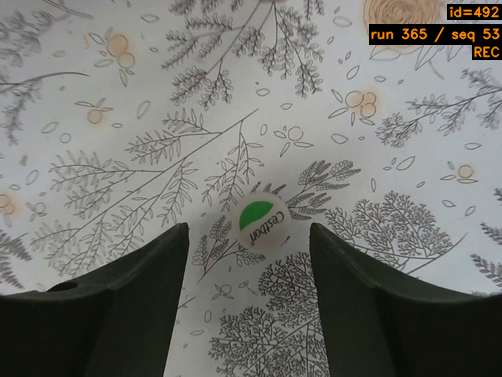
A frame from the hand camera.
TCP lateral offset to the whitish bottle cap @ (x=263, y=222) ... Right: 8 millimeters.
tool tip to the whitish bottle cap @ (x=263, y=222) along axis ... 16 millimeters.
